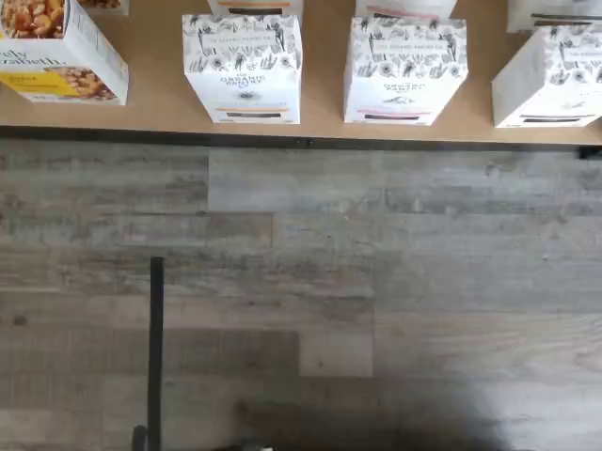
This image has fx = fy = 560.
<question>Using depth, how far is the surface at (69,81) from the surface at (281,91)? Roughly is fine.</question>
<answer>Around 26 centimetres.</answer>
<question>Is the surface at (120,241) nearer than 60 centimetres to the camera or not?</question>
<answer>No</answer>
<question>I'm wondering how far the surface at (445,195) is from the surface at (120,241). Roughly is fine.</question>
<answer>Best guess: 48 centimetres.</answer>
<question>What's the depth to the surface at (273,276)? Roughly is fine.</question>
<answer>Around 83 centimetres.</answer>
